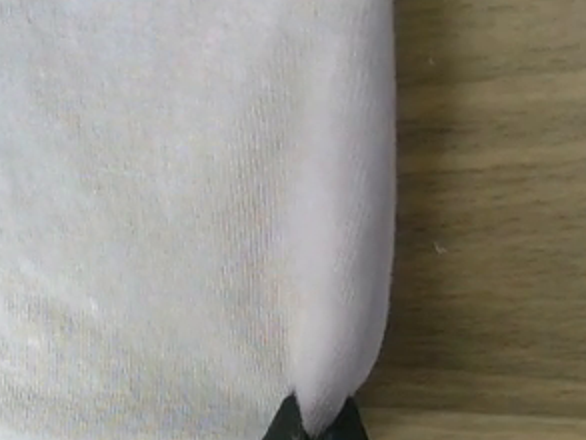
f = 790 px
Is it the case that the point at (223, 267) lies farther from the camera than the point at (525, 79)?
Yes

I want to know how far the point at (351, 147) is from the camera. Use cm. No need to be exact.
Around 11 cm.

The point at (535, 249) is how far from the point at (355, 297)? Use cm. No need to be exact.
Looks like 3 cm.

What's the distance from my viewpoint to the point at (243, 407)? Use cm. No need to be exact.
Approximately 15 cm.

Is the point at (355, 297) less than 20 cm out from the lens?
Yes

What's the range from the camera to the point at (535, 249)? Use cm. No need to be exact.
The camera is 12 cm from the point at (535, 249).

How far from the camera would you say the point at (215, 217) is? Use cm. No need to be exact.
Its depth is about 13 cm.

